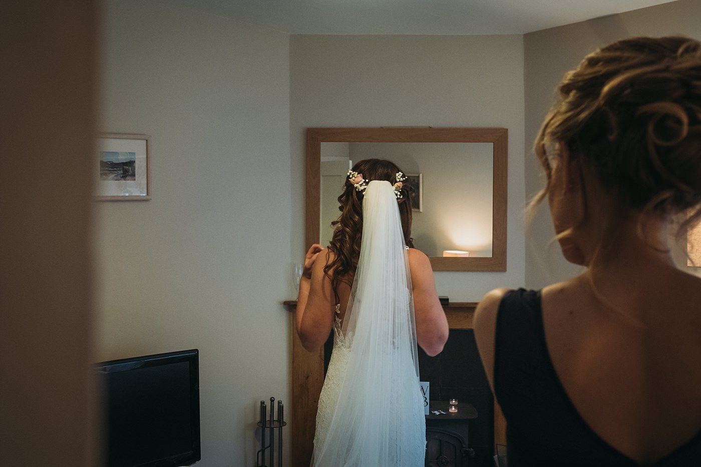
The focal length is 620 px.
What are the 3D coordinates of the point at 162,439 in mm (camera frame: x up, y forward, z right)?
(-993, 2990, -905)

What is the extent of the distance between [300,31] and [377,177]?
158cm

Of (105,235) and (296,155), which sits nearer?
(105,235)

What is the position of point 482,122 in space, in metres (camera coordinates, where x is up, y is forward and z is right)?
(0.67, 3.77, 0.80)

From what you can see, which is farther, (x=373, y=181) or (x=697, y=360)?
(x=373, y=181)

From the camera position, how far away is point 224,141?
11.6 ft

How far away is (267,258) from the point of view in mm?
3668

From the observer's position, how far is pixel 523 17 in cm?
347

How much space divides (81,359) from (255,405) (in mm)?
3512

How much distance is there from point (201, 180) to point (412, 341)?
5.27 ft

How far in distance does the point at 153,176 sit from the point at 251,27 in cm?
107

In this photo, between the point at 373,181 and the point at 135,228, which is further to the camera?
the point at 135,228

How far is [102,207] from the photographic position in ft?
10.1

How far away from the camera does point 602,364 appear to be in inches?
25.9

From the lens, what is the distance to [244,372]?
3.59 m

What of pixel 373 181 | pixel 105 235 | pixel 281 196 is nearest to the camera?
pixel 373 181

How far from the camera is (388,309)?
2455 mm

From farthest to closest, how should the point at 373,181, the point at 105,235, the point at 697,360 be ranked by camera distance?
the point at 105,235
the point at 373,181
the point at 697,360

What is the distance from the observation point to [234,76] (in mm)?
3574

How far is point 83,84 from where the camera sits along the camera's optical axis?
0.26 m

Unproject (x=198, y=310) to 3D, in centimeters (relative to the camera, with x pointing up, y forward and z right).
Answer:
(-43, 343, -84)

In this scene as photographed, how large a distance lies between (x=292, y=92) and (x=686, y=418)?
339 centimetres

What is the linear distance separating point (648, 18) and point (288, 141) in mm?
2081
